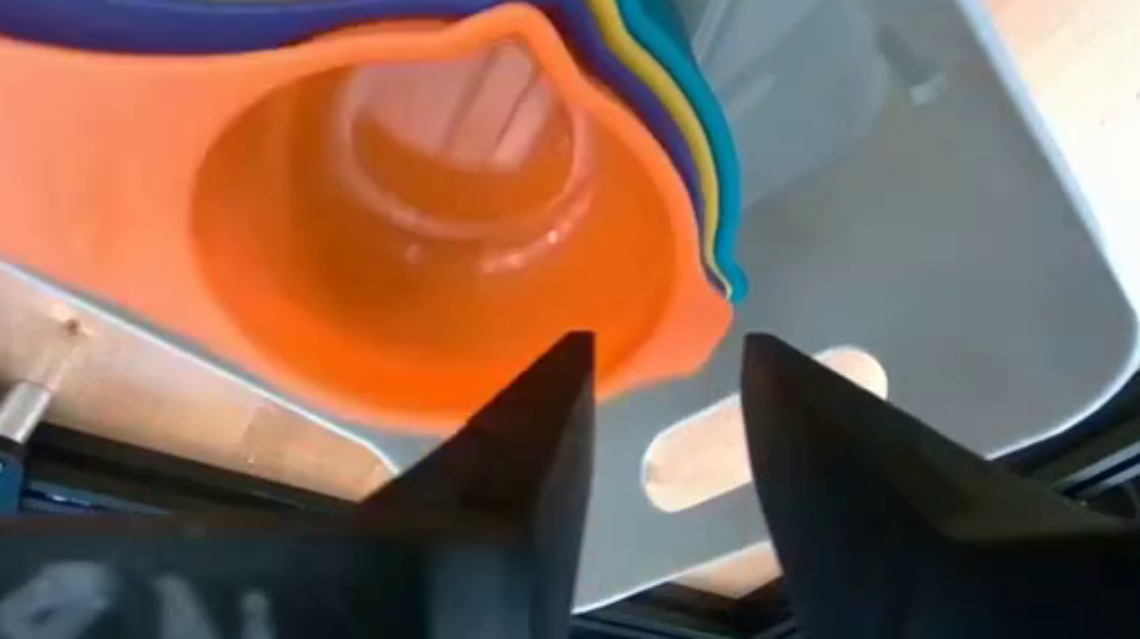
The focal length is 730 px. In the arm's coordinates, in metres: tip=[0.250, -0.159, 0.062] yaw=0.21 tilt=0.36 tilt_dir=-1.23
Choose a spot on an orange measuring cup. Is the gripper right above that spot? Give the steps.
Orange measuring cup: pixel (378, 202)
Going straight down, the gripper lands at: (666, 321)
Offset right in the image ≈ -0.049 m
Offset up in the image ≈ 0.004 m
Image right, in the arm's axes = (cos(yaw), sin(yaw)) = (cos(0.21), sin(0.21)) = (0.978, 0.208)
Image up, in the arm's axes = (-sin(yaw), cos(yaw)) = (-0.208, 0.978)
Move = offset right × image right + offset up × image up = -0.049 × (0.978, 0.208) + 0.004 × (-0.208, 0.978) = (-0.049, -0.006) m
Goal = tip + move = (0.250, -0.159) + (-0.049, -0.006) = (0.201, -0.165) m
Distance to move = √((-0.049)² + (-0.006)²) = 0.049 m
Lined up (within 0.02 m)? 0.049 ≥ 0.02, so no
